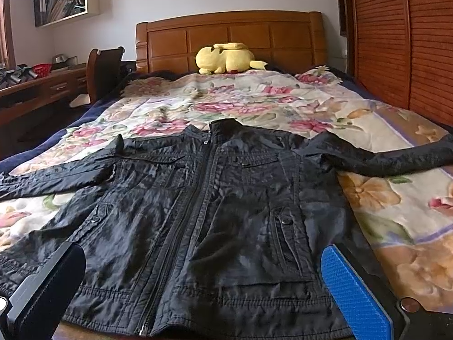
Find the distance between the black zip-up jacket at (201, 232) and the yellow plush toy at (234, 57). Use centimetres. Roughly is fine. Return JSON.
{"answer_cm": 159}
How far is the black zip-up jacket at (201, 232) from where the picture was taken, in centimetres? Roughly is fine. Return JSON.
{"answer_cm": 37}
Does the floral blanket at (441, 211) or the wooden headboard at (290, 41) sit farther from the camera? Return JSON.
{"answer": "wooden headboard"}
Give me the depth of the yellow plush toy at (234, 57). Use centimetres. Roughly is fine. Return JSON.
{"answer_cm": 175}
